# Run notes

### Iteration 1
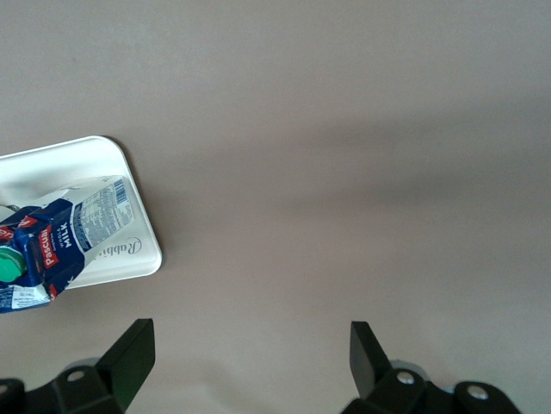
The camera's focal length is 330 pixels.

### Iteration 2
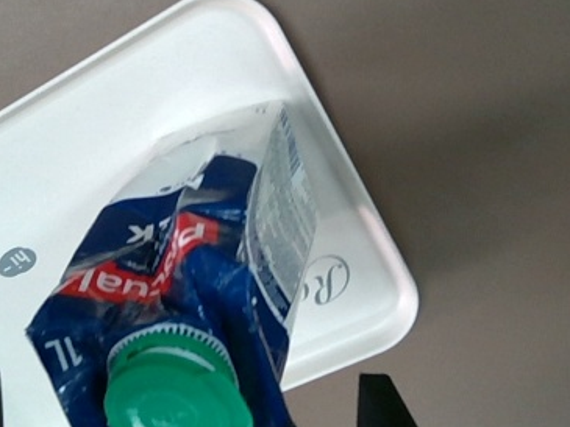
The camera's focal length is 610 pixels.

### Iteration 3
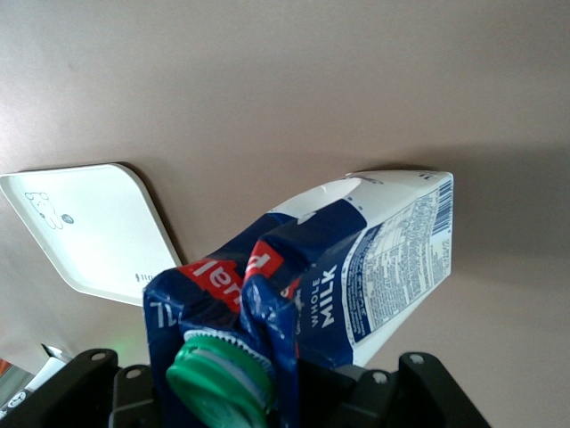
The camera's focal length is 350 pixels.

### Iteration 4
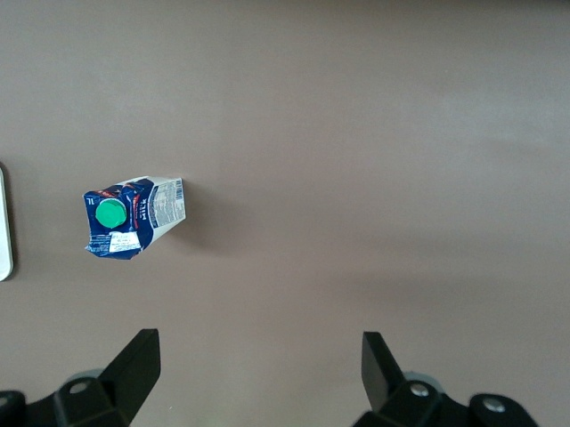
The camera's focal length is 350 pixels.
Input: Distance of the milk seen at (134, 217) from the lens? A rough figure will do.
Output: 0.41 metres
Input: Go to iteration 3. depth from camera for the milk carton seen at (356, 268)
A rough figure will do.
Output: 0.15 metres
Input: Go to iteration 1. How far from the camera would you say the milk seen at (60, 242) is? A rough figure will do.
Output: 0.35 metres
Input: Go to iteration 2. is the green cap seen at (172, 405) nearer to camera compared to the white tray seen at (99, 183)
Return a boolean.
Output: true
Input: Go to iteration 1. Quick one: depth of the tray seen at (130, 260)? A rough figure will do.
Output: 0.52 metres
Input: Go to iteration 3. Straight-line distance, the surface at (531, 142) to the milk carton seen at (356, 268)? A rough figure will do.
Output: 0.14 metres
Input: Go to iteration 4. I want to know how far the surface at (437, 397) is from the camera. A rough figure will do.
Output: 0.10 metres
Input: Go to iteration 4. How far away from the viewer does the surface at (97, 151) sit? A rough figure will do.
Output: 0.57 metres
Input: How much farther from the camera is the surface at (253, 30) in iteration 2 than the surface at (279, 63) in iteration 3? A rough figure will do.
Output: 0.05 metres
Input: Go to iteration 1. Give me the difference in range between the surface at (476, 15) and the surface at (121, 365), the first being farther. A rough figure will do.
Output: 0.27 metres
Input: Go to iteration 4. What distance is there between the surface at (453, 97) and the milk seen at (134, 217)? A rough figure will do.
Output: 0.52 metres
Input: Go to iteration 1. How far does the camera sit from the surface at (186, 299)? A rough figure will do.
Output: 0.55 metres
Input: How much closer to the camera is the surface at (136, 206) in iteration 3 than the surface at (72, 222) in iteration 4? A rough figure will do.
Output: 0.20 metres
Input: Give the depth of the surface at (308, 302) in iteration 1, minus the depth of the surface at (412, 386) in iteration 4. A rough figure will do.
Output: 0.44 metres
